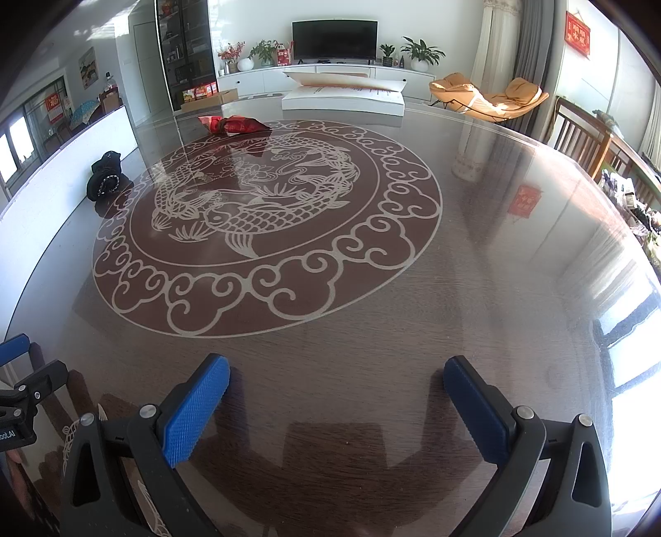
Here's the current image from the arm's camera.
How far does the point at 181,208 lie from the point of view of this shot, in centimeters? About 19.4cm.
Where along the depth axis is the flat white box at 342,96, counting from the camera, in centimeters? About 33.5cm.
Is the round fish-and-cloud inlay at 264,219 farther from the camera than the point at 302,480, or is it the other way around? The round fish-and-cloud inlay at 264,219.
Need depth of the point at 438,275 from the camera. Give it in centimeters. About 14.9cm.
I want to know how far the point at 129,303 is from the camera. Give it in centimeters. About 13.5cm.
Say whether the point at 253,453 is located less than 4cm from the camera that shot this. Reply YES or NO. NO.
